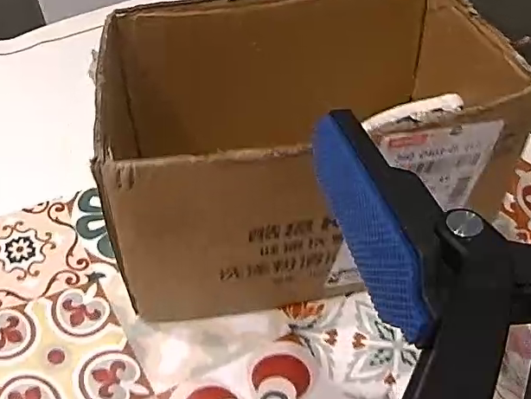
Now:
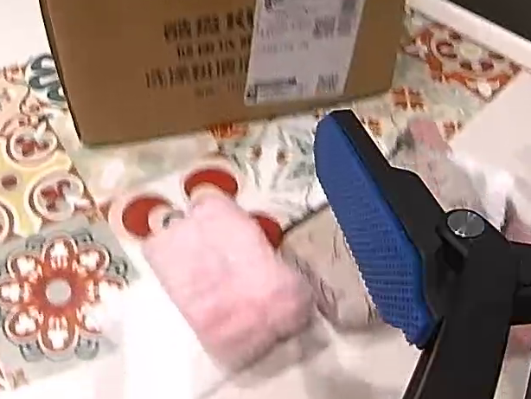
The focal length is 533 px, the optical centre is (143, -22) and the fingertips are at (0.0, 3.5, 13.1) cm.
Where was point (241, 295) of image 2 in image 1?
out of view
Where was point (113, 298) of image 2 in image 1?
out of view
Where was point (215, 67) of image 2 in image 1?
[300, 261]
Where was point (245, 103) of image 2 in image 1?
[325, 286]
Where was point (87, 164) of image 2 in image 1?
[145, 341]
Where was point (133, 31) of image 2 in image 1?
[213, 234]
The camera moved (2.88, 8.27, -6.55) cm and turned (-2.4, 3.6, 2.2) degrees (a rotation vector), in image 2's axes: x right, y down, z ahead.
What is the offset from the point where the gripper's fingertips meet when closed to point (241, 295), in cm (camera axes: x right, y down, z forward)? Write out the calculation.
Same point in image 1: out of view, so can't triangulate
Estimated depth: about 18.8 cm
Right of the camera: about 4.0 cm
Down from the camera: about 13.0 cm
From the fingertips = (right, down, depth) - fingertips = (4.0, 13.0, 18.8) - (0.0, 3.5, 13.1) = (4.0, 9.5, 5.7) cm
Would closing now pinch that exact spot? no
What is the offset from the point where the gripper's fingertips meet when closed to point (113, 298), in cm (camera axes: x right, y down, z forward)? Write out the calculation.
Same point in image 1: out of view, so can't triangulate
Estimated depth: about 24.5 cm
Right of the camera: about -1.6 cm
Down from the camera: about 16.9 cm
From the fingertips = (right, down, depth) - fingertips = (-1.6, 16.9, 24.5) - (0.0, 3.5, 13.1) = (-1.6, 13.4, 11.4) cm
Would closing now pinch that exact spot? no
